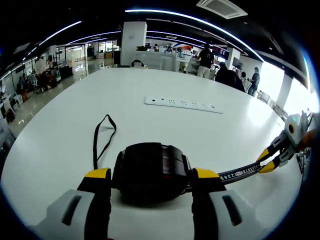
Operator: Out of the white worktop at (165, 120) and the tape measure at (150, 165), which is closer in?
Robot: tape measure
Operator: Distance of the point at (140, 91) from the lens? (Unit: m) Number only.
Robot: 0.388
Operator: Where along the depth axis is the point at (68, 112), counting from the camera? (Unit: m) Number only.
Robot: 0.241
